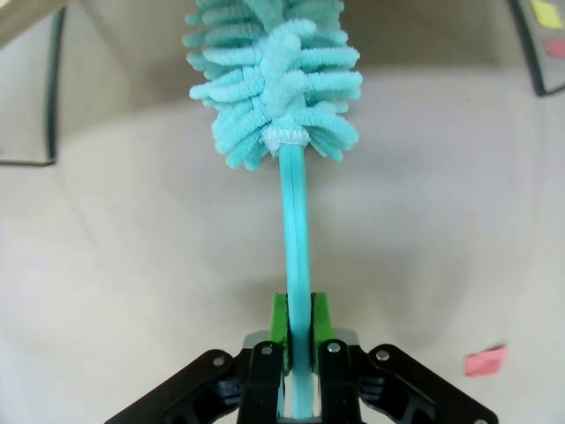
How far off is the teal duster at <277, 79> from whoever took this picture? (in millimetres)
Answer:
116mm
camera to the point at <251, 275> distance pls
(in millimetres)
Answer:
209mm
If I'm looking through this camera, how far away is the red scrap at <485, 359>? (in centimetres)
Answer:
19.4cm
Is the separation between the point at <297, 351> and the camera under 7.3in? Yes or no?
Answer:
yes
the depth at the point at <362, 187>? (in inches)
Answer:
7.6in
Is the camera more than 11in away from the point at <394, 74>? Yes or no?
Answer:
no
